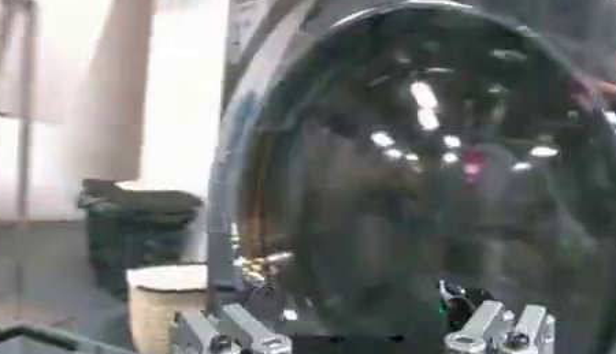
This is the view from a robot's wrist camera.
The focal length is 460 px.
Find the door and give the pixel.

[467, 160]

